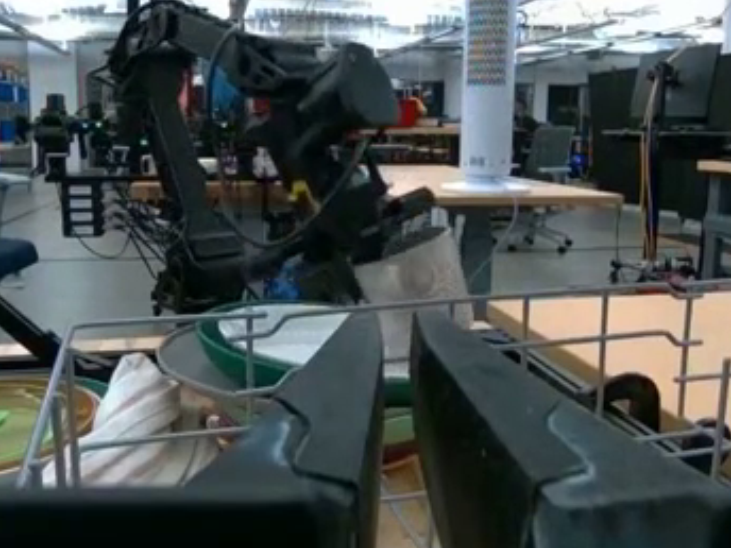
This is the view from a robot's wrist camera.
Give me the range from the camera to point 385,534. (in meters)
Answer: That's 0.486 meters.
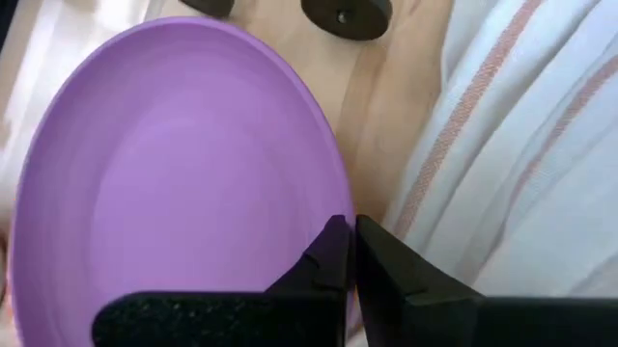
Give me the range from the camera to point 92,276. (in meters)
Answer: That's 0.171 meters.
